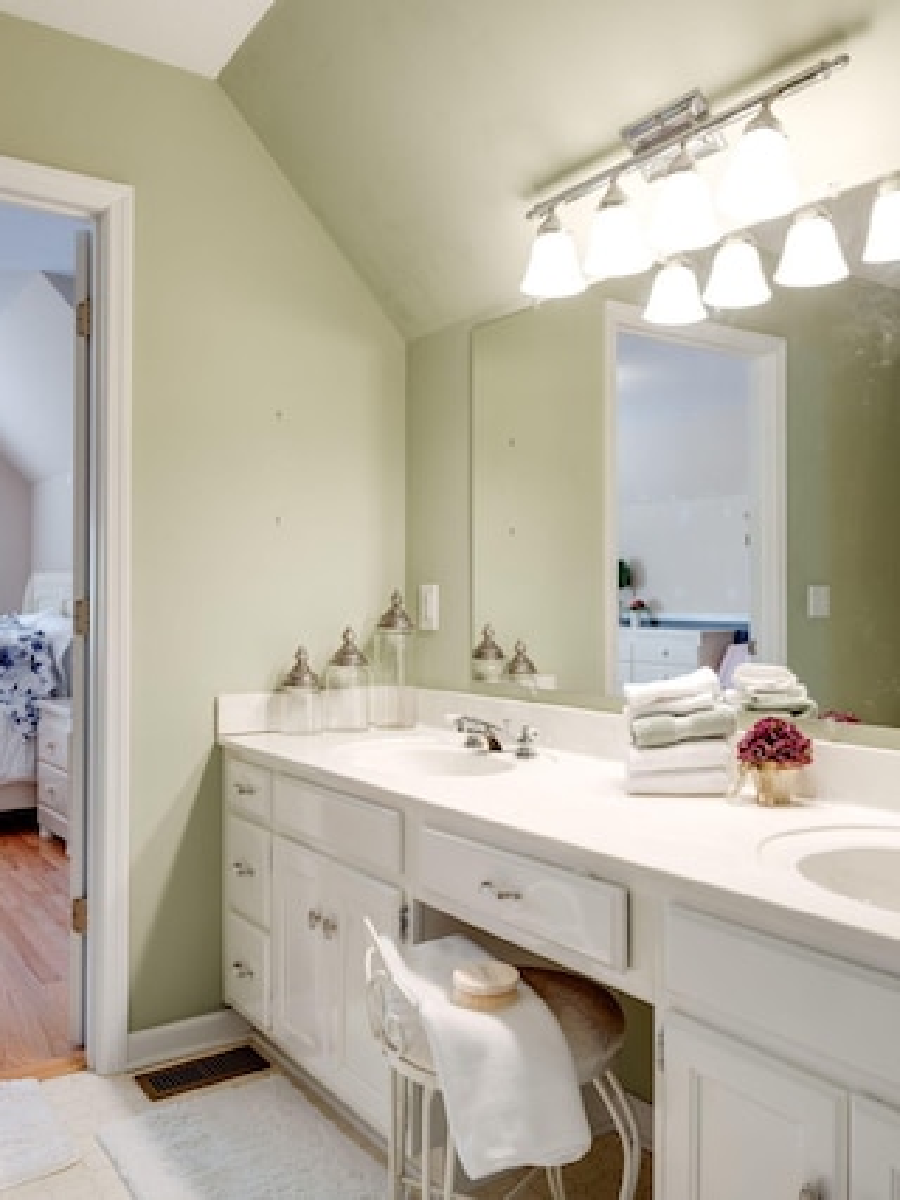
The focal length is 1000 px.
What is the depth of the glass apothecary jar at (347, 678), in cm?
269.9
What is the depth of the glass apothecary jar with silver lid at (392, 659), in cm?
282.2
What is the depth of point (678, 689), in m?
1.882
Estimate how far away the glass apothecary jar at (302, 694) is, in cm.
261.1
